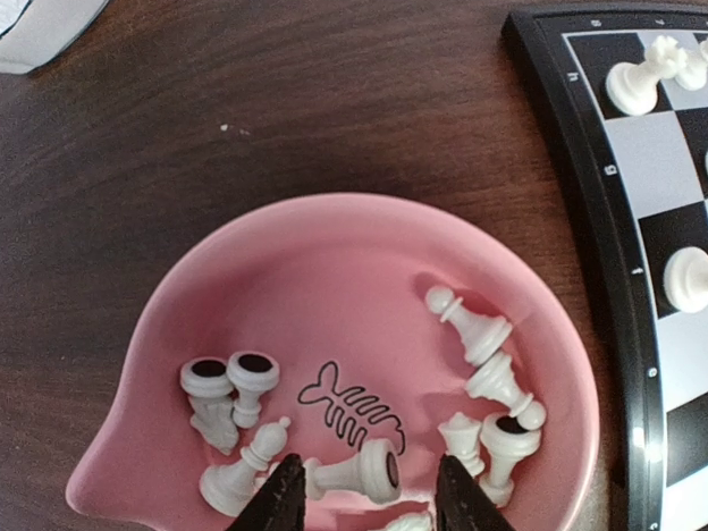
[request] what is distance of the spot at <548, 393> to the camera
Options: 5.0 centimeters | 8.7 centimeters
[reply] 8.7 centimeters
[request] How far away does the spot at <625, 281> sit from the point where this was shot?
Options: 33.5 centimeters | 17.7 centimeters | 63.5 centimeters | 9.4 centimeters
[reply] 9.4 centimeters
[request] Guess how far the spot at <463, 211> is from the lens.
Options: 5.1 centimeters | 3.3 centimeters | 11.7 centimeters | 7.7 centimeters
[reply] 11.7 centimeters
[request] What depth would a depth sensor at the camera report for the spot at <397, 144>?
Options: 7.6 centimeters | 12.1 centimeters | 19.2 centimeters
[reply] 12.1 centimeters
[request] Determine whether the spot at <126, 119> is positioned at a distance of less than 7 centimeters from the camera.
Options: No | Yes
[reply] No
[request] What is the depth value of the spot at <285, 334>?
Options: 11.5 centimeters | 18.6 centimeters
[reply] 11.5 centimeters
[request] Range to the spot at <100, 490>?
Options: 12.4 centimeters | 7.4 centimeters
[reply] 7.4 centimeters
